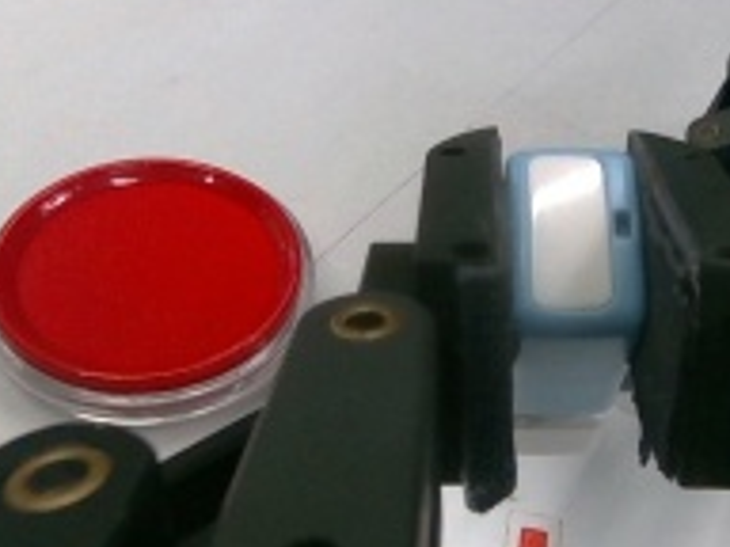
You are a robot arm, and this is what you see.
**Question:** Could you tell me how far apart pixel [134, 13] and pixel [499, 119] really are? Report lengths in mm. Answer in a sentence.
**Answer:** I'd say 136mm.

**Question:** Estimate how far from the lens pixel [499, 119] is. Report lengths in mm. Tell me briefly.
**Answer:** About 297mm.

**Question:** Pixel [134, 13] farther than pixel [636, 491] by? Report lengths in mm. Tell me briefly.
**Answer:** Roughly 108mm.

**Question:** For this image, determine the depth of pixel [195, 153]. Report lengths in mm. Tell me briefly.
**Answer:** Close to 269mm.

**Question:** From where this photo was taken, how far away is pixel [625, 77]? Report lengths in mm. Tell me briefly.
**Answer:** Depth: 323mm.

